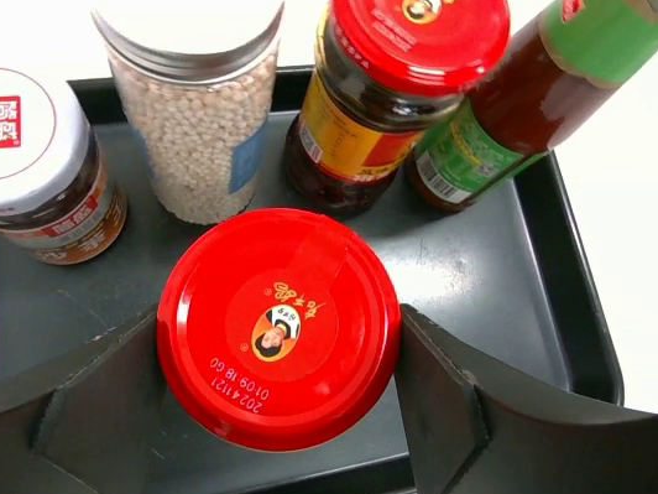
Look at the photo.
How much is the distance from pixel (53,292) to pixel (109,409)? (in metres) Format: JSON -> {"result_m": 0.179}
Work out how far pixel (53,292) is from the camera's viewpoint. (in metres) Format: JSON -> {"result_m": 0.242}
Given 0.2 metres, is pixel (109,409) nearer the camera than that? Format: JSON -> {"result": true}
